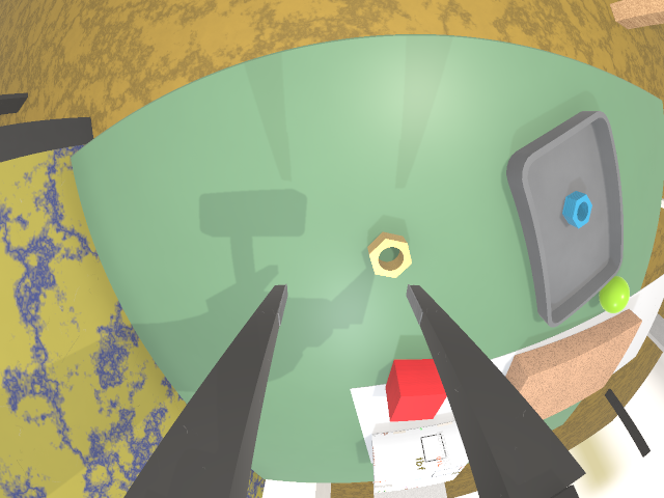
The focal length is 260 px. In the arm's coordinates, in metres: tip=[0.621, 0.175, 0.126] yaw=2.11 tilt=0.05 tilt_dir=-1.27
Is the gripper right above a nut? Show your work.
Nut: at (394, 264)
Spot straight below the gripper: (346, 249)
Error right in the picture: about 0.033 m
Error up in the picture: about -0.007 m
Picture right, in the arm's axes = (cos(yaw), sin(yaw)) = (cos(2.11), sin(2.11)) = (-0.513, 0.858)
Picture up, in the arm's axes = (-sin(yaw), cos(yaw)) = (-0.858, -0.513)
Move = error right * picture right + error up * picture up = 0.033 * (-0.513, 0.858) + (-0.007) * (-0.858, -0.513) = (-0.011, 0.032) m
New position = tip + move = (0.621, 0.175) + (-0.011, 0.032) = (0.610, 0.207) m
Distance to move = sqrt((-0.011)^2 + 0.032^2) = 0.034 m
Lined up (within 0.02 m)? 0.034 >= 0.02, so no
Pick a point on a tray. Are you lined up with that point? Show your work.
Tray: at (565, 244)
Spot straight below the gripper: (346, 249)
Error right in the picture: about 0.198 m
Error up in the picture: about 0.012 m
Picture right, in the arm's axes = (cos(yaw), sin(yaw)) = (cos(2.11), sin(2.11)) = (-0.513, 0.858)
Picture up, in the arm's axes = (-sin(yaw), cos(yaw)) = (-0.858, -0.513)
Move = error right * picture right + error up * picture up = 0.198 * (-0.513, 0.858) + 0.012 * (-0.858, -0.513) = (-0.112, 0.164) m
New position = tip + move = (0.621, 0.175) + (-0.112, 0.164) = (0.509, 0.339) m
Distance to move = sqrt((-0.112)^2 + 0.164^2) = 0.199 m
Lined up (within 0.02 m)? 0.199 >= 0.02, so no
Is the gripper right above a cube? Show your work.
Cube: at (414, 390)
Spot straight below the gripper: (346, 249)
Error right in the picture: about 0.060 m
Error up in the picture: about -0.108 m
Picture right, in the arm's axes = (cos(yaw), sin(yaw)) = (cos(2.11), sin(2.11)) = (-0.513, 0.858)
Picture up, in the arm's axes = (-sin(yaw), cos(yaw)) = (-0.858, -0.513)
Move = error right * picture right + error up * picture up = 0.060 * (-0.513, 0.858) + (-0.108) * (-0.858, -0.513) = (0.062, 0.107) m
New position = tip + move = (0.621, 0.175) + (0.062, 0.107) = (0.683, 0.282) m
Distance to move = sqrt(0.062^2 + 0.107^2) = 0.124 m
Lined up (within 0.02 m)? 0.124 >= 0.02, so no
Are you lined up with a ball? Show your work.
Ball: at (614, 295)
Spot straight below the gripper: (346, 249)
Error right in the picture: about 0.291 m
Error up in the picture: about -0.031 m
Picture right, in the arm's axes = (cos(yaw), sin(yaw)) = (cos(2.11), sin(2.11)) = (-0.513, 0.858)
Picture up, in the arm's axes = (-sin(yaw), cos(yaw)) = (-0.858, -0.513)
Move = error right * picture right + error up * picture up = 0.291 * (-0.513, 0.858) + (-0.031) * (-0.858, -0.513) = (-0.123, 0.266) m
New position = tip + move = (0.621, 0.175) + (-0.123, 0.266) = (0.498, 0.441) m
Distance to move = sqrt((-0.123)^2 + 0.266^2) = 0.293 m
Lined up (within 0.02 m)? 0.293 >= 0.02, so no
